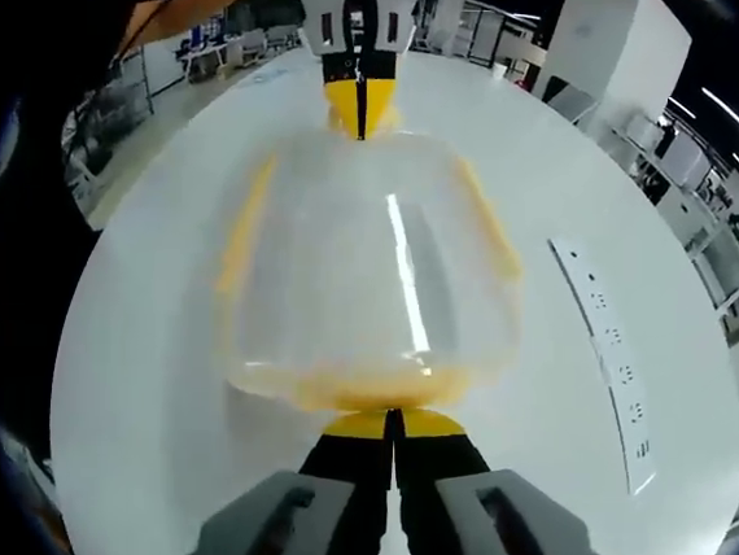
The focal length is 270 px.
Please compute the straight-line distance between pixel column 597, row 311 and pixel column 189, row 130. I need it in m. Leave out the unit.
0.700

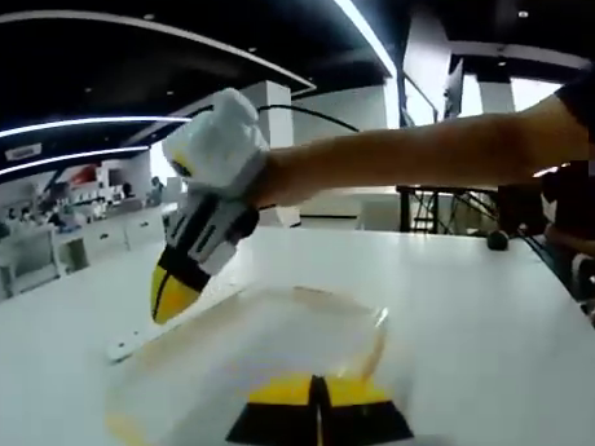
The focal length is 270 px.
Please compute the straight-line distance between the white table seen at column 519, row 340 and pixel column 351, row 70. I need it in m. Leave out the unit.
5.082

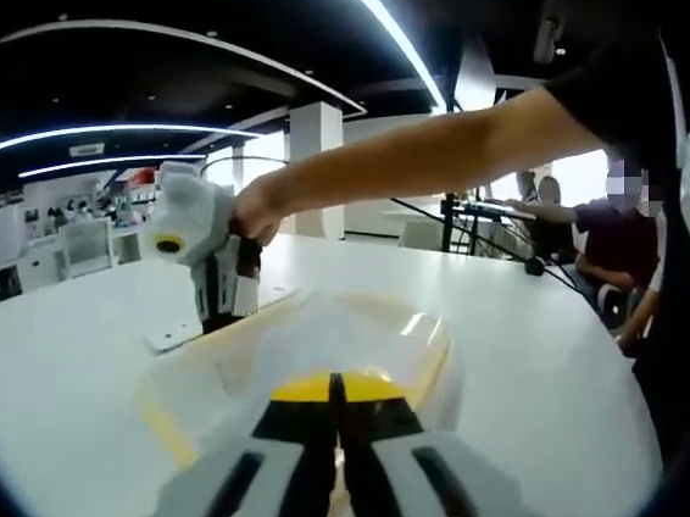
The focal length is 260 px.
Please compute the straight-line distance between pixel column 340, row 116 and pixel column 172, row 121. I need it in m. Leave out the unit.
3.436

